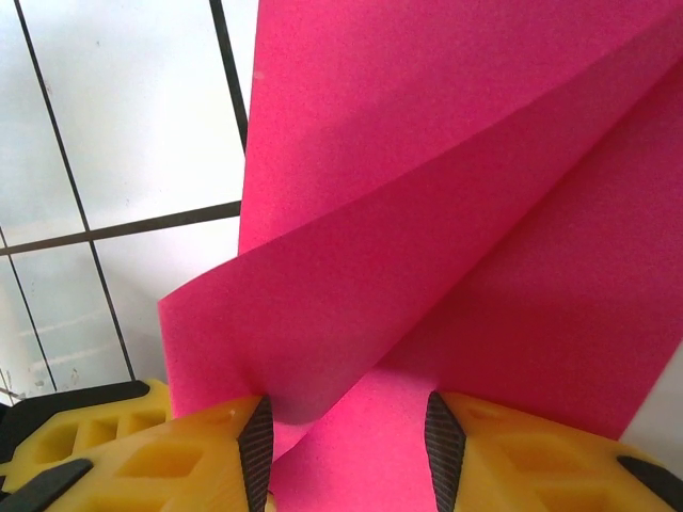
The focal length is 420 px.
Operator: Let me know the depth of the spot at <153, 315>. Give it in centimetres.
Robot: 15.4 cm.
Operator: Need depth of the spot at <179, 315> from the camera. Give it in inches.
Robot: 4.2 in.
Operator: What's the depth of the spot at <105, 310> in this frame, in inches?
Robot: 6.9 in.
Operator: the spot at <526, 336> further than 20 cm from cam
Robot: No.
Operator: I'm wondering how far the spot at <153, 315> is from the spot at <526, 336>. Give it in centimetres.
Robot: 12.9 cm.
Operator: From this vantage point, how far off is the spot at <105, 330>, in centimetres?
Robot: 18.2 cm.
